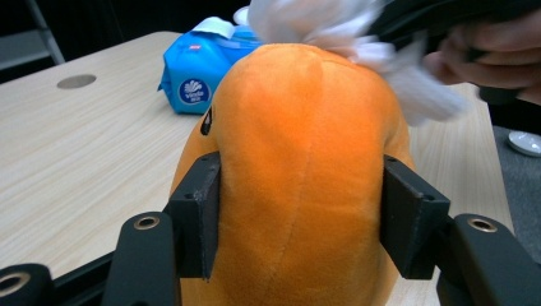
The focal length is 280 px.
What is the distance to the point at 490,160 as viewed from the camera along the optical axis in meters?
0.258

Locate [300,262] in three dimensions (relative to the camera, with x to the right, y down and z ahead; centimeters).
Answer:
(0.8, 3.0, 7.6)

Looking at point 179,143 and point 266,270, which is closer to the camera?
point 266,270

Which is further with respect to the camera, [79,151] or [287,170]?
[79,151]

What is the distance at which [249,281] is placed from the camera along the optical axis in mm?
77

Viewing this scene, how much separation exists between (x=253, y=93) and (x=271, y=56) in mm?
15

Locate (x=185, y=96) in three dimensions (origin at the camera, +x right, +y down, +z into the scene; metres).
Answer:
(-0.091, -0.061, 0.297)

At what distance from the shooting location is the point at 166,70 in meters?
0.292

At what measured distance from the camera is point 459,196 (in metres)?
0.222

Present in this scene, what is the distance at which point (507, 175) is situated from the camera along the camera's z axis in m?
1.165

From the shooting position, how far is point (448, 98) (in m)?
0.128

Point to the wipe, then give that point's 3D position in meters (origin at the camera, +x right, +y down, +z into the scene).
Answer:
(331, 22), at (0.025, -0.054, 0.113)

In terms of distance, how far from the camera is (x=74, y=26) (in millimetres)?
1674

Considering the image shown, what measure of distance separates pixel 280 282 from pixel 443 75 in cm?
18.2

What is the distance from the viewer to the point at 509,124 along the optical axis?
1298 mm

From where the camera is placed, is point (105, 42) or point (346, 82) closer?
point (346, 82)

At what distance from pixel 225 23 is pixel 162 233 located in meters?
0.310
